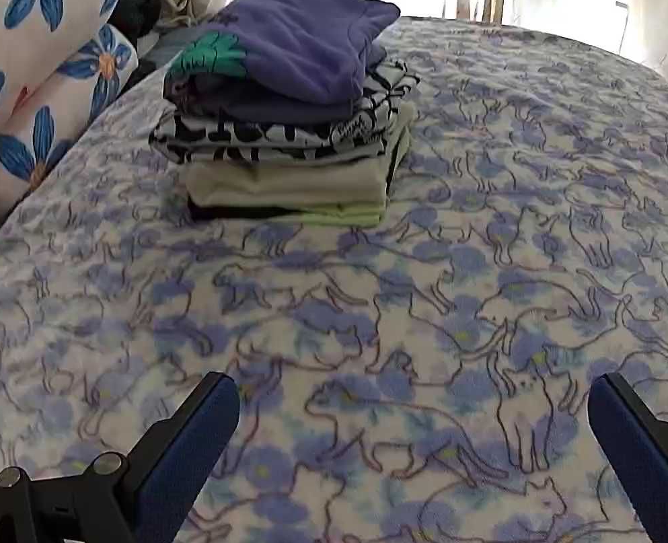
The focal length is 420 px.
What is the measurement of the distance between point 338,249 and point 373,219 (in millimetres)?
63

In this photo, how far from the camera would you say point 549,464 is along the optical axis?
0.897 ft

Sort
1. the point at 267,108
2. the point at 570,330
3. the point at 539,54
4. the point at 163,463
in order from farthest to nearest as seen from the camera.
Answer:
the point at 539,54 → the point at 267,108 → the point at 570,330 → the point at 163,463

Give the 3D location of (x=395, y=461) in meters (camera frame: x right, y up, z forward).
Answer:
(0.043, -0.147, 0.296)

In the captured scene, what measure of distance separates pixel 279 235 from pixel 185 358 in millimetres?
190

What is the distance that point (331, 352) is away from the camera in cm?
37.3

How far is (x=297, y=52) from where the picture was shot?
1.377 feet

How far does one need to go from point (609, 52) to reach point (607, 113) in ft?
1.747

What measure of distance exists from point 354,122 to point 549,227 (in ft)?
0.908

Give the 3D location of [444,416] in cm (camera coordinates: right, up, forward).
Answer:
(8.7, -12.1, 31.8)

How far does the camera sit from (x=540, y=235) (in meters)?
0.466

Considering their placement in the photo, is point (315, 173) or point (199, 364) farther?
point (315, 173)

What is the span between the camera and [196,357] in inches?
14.84

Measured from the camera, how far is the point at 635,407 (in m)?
0.076

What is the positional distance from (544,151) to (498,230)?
0.242m

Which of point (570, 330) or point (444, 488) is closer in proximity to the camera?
point (444, 488)

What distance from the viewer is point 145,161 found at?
0.635m

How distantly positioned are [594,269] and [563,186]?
0.535ft

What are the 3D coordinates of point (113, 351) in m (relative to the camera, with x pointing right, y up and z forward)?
(-0.233, -0.083, 0.384)

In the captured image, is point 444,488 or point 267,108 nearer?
point 444,488

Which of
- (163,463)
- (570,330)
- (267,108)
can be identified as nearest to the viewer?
(163,463)

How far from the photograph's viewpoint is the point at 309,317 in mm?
403

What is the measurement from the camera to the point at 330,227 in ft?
1.643
